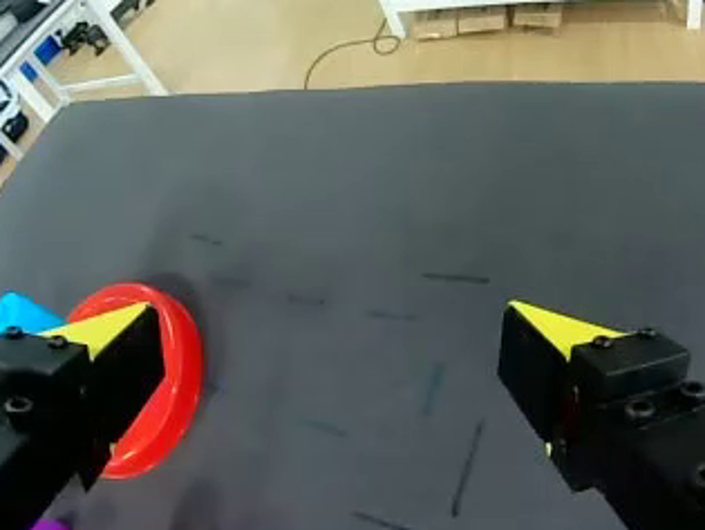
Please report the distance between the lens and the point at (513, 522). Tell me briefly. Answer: About 218 mm.
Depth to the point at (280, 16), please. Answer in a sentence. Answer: It's about 2011 mm away.
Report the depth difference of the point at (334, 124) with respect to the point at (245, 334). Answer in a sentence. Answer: It's 76 mm farther away.
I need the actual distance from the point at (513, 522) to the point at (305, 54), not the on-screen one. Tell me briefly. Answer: 1850 mm or so.
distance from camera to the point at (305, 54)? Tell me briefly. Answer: About 1761 mm.
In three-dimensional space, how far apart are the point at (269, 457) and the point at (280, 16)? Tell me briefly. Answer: Best guess: 2177 mm.
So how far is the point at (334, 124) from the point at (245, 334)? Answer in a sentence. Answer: They're about 206 mm apart.
